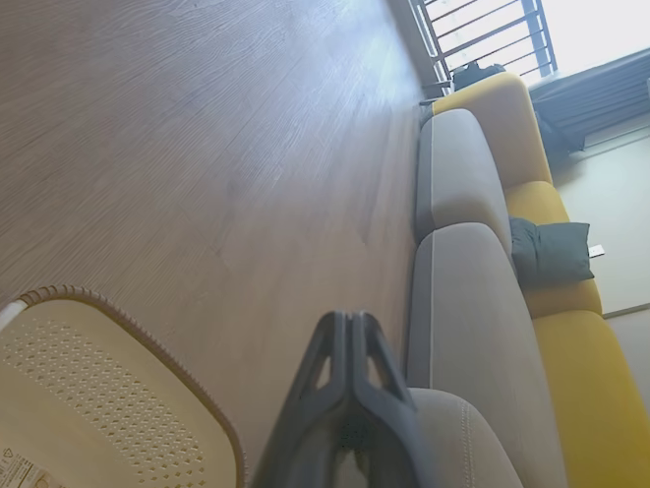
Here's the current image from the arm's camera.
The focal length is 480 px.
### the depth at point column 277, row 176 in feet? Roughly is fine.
The range from the camera to point column 277, row 176 is 4 ft.

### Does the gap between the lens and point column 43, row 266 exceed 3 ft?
No

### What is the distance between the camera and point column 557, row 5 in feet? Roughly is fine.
The distance from the camera to point column 557, row 5 is 10 ft.

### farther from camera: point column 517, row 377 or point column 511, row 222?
As for point column 517, row 377 and point column 511, row 222, the farther away is point column 511, row 222.

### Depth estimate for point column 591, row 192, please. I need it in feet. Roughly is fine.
The camera is separated from point column 591, row 192 by 10 ft.

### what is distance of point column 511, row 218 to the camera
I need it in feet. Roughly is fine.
The distance between the lens and point column 511, row 218 is 7 ft.

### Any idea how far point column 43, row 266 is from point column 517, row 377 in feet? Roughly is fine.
The real-world distance between point column 43, row 266 and point column 517, row 377 is approximately 3 ft.

